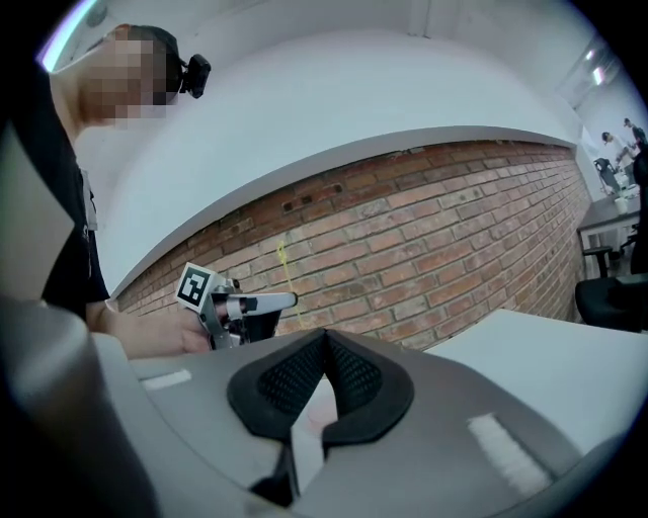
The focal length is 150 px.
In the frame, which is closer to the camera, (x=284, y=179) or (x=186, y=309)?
(x=186, y=309)

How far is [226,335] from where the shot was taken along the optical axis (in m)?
0.198

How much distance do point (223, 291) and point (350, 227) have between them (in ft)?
1.345

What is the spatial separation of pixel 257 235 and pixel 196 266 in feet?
1.217

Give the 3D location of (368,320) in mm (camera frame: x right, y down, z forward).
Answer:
(133, 205, 458)

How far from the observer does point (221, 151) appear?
463 millimetres

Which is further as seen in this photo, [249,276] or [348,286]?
[249,276]

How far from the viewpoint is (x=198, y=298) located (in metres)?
0.179

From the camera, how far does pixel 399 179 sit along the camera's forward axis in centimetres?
49.3

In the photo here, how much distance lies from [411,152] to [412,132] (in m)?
0.138

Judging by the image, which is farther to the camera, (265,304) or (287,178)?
(287,178)

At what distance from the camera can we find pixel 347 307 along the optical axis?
1.549 feet

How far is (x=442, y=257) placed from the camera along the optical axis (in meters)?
0.442

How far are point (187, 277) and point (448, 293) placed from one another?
26.40 inches

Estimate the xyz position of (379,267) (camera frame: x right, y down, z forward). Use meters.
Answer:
(0.168, 0.037, 0.472)

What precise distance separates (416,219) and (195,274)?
599 millimetres

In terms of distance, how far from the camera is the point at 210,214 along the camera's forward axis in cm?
48.8

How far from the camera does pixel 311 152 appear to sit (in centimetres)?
39.8

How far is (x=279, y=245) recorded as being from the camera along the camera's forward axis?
0.529 m

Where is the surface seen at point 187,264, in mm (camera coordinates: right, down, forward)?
(-222, 14, 197)

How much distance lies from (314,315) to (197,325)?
35.6 centimetres
